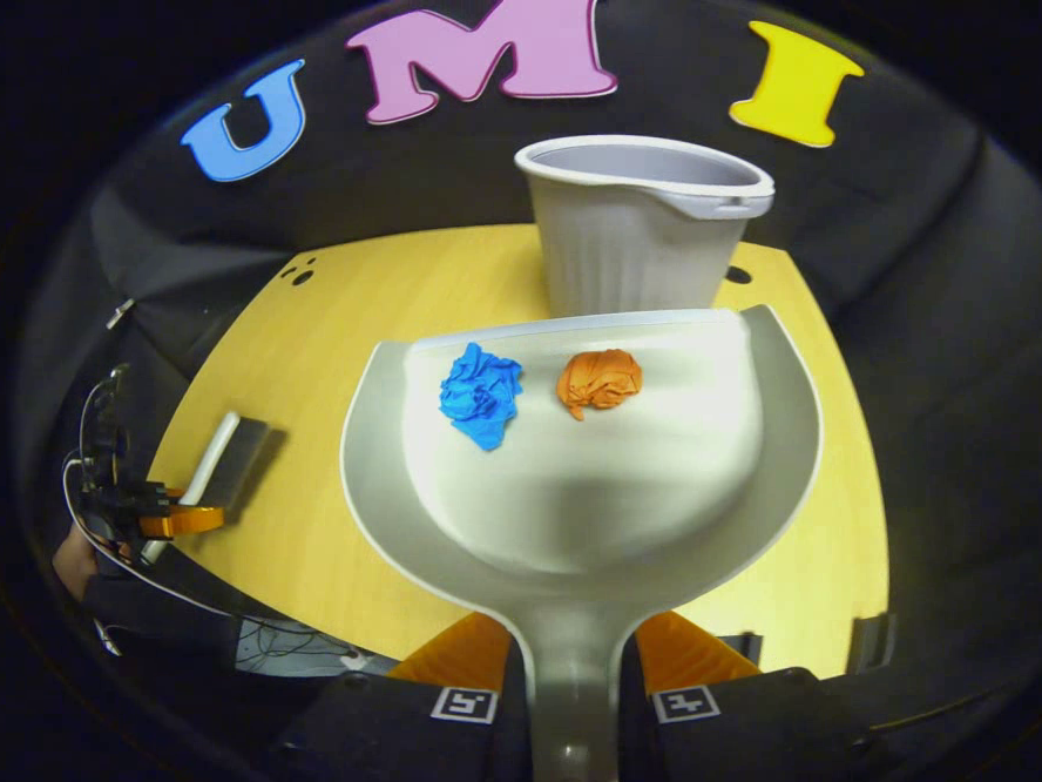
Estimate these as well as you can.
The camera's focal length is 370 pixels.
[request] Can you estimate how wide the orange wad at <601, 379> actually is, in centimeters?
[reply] around 3.8 cm
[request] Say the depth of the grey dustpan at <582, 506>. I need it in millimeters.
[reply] around 149 mm
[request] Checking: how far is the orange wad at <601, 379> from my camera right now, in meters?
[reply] around 0.154 m
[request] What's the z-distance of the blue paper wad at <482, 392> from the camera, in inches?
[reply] around 6.4 in
